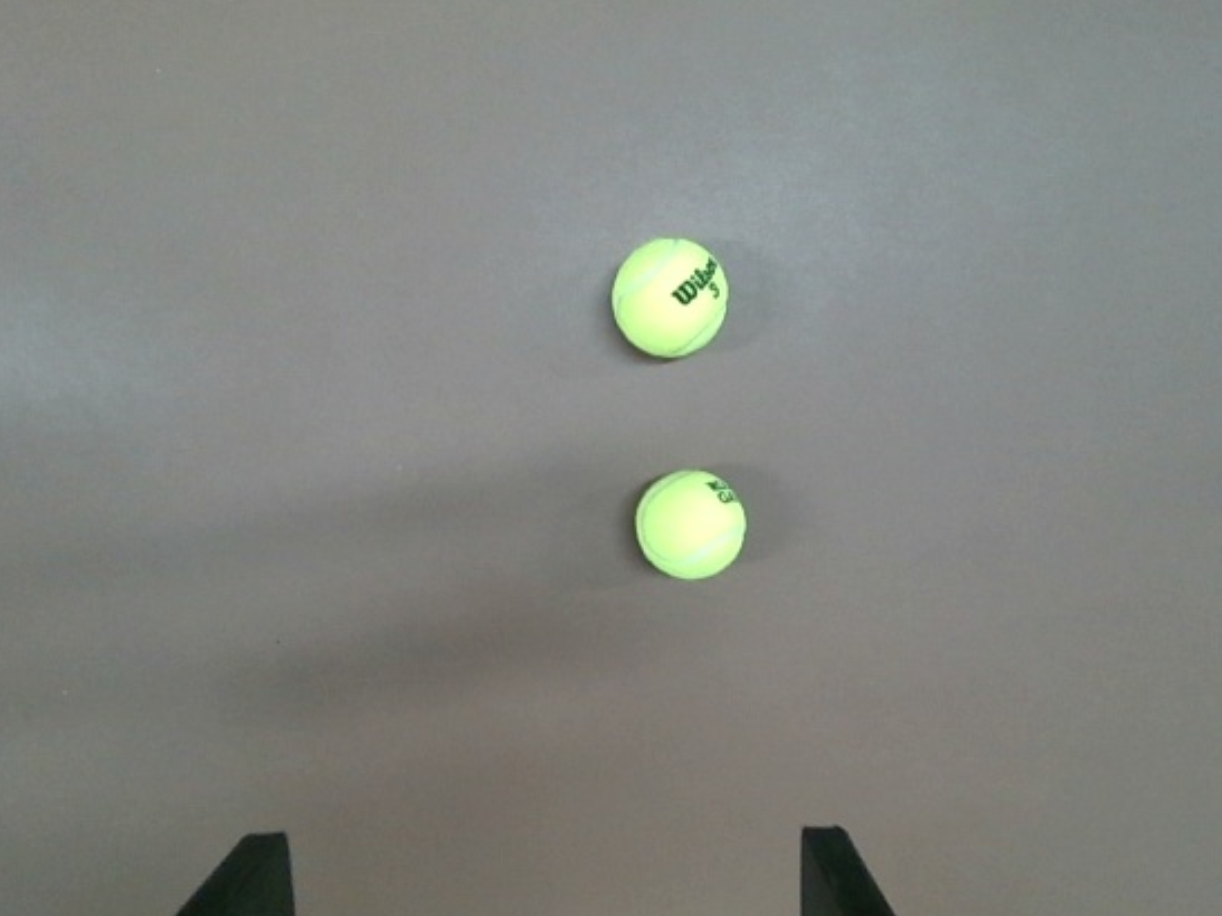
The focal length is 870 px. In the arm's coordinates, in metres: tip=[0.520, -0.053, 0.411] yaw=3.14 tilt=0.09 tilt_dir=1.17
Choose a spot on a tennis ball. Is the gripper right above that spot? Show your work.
Tennis ball: at (671, 284)
Going straight down, the gripper lands at: (603, 494)
Offset right in the image ≈ 0.040 m
Offset up in the image ≈ 0.128 m
Image right, in the arm's axes = (cos(yaw), sin(yaw)) = (cos(3.14), sin(3.14)) = (-1.000, 0.002)
Image up, in the arm's axes = (-sin(yaw), cos(yaw)) = (-0.002, -1.000)
Move = offset right × image right + offset up × image up = 0.040 × (-1.000, 0.002) + 0.128 × (-0.002, -1.000) = (-0.040, -0.128) m
Goal = tip + move = (0.520, -0.053) + (-0.040, -0.128) = (0.480, -0.181) m
Length of the move = √((-0.040)² + (-0.128)²) = 0.134 m
Lined up (within 0.02 m)? 0.134 ≥ 0.02, so no
